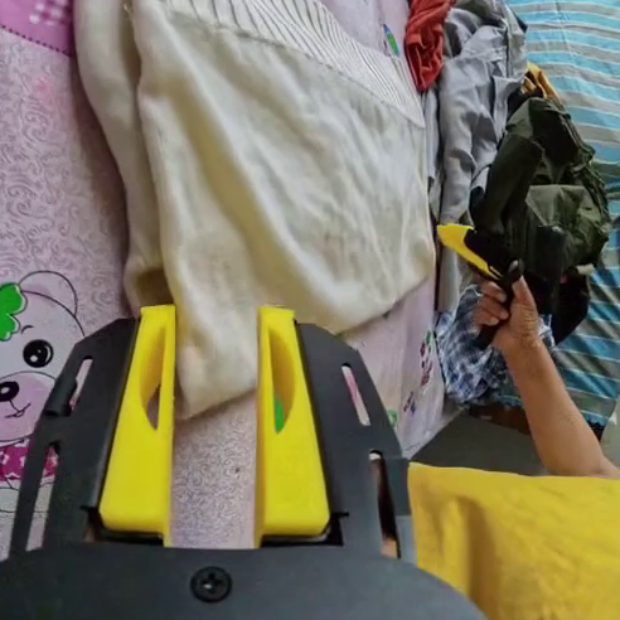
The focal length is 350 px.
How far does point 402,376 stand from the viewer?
58.9 cm

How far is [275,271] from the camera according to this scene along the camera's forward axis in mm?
228

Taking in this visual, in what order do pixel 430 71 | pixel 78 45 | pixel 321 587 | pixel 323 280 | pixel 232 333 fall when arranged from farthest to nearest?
pixel 430 71, pixel 323 280, pixel 232 333, pixel 78 45, pixel 321 587

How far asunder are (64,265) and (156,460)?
0.128 m

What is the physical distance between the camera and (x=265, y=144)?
20.2cm

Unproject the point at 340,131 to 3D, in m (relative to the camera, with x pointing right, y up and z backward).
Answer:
(0.029, 0.133, -0.255)

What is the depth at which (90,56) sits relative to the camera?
0.121m

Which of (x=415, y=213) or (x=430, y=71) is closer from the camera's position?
(x=415, y=213)

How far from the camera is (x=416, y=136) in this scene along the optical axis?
0.428 m

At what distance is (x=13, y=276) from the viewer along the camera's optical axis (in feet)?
0.399

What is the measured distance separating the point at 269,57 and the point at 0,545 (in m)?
0.334

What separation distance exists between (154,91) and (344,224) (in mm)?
176

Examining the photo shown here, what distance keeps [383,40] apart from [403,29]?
14.2cm

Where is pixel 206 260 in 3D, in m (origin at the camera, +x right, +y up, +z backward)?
(-0.054, 0.027, -0.180)

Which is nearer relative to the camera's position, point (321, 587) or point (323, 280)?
point (321, 587)

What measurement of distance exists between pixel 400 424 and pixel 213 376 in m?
0.501

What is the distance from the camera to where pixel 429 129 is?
562 millimetres

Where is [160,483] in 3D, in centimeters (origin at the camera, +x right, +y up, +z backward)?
(-2.9, -3.6, -6.2)

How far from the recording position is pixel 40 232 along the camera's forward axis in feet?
0.426

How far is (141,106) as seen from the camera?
0.135 metres

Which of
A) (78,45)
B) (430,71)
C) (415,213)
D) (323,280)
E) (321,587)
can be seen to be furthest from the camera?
(430,71)

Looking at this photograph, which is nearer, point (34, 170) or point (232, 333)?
point (34, 170)
